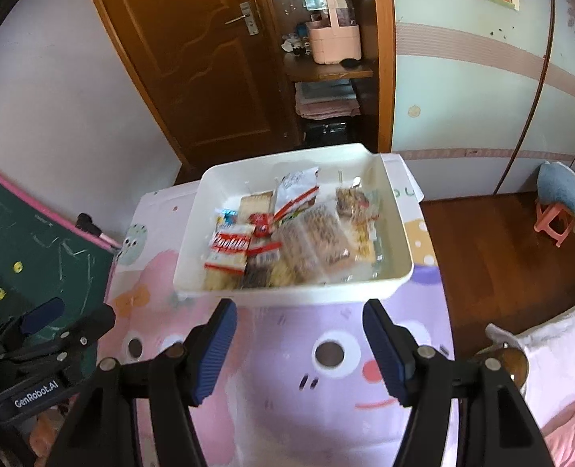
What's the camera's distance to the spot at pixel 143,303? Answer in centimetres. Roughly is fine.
Around 41 cm
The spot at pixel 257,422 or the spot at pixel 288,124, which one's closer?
The spot at pixel 257,422
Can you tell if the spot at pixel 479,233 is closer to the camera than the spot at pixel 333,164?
Nope
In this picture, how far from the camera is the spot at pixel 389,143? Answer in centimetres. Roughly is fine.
Around 83 cm
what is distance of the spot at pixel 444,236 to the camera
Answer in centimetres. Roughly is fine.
Around 102 cm
